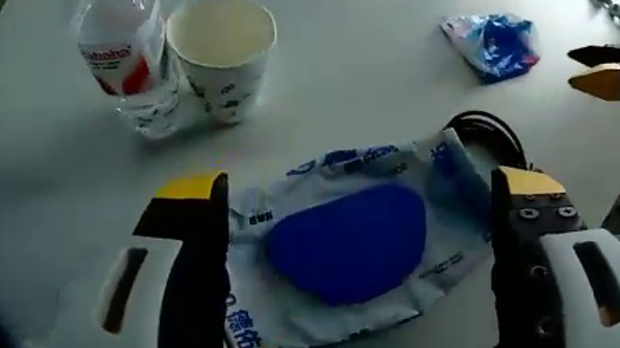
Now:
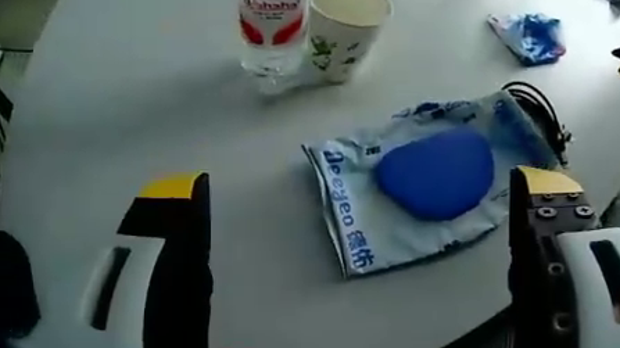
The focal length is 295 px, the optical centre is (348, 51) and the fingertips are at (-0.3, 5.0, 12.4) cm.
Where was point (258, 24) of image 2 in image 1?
[100, 74]
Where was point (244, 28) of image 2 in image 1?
[95, 76]
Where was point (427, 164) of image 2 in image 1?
[336, 234]
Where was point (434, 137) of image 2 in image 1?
[347, 198]
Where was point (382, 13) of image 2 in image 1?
[263, 44]
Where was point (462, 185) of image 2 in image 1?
[382, 258]
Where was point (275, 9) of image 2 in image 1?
[107, 58]
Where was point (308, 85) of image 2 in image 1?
[197, 128]
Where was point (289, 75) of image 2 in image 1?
[171, 118]
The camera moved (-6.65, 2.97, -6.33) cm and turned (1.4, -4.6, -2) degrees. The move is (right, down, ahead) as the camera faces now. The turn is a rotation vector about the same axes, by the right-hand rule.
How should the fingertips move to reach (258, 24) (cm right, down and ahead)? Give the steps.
Same point in image 1: (100, 74)
Lens distortion: too large to triangulate
Depth: about 19.4 cm
Right of the camera: about -6.2 cm
Down from the camera: about -1.8 cm
Offset = (right, down, depth) - fingertips = (-6.2, -1.8, 19.4) - (-0.3, 5.0, 12.4) = (-5.9, -6.8, 7.0) cm
Would the fingertips close on that exact spot? no
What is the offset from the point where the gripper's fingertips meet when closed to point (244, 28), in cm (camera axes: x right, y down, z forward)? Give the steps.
Same point in image 1: (95, 76)
Lens distortion: too large to triangulate
Depth: about 20.1 cm
Right of the camera: about -7.5 cm
Down from the camera: about -1.6 cm
Offset = (right, down, depth) - fingertips = (-7.5, -1.6, 20.1) - (-0.3, 5.0, 12.4) = (-7.2, -6.6, 7.7) cm
Would the fingertips close on that exact spot? no
